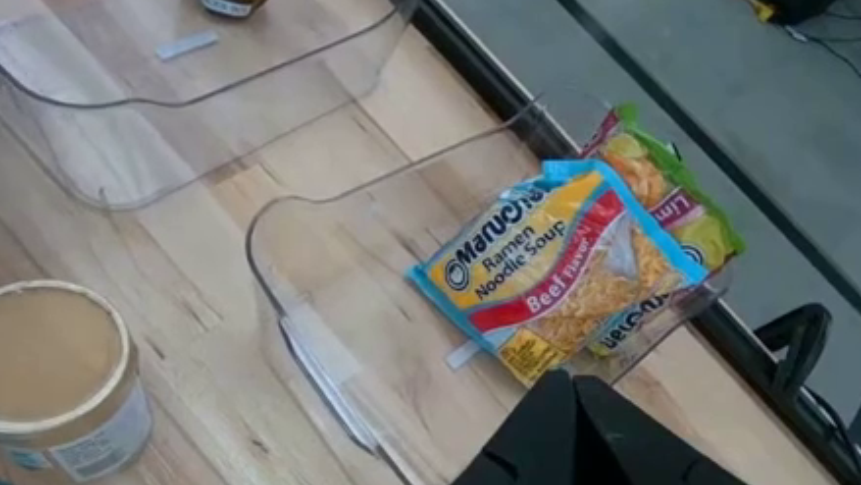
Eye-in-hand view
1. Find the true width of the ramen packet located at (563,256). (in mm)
Roughly 131 mm.
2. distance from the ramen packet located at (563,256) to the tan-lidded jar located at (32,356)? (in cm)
25.0 cm
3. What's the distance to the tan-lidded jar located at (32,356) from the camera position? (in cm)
Close to 22.7 cm.
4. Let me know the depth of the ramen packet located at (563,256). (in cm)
Estimated at 36.8 cm.
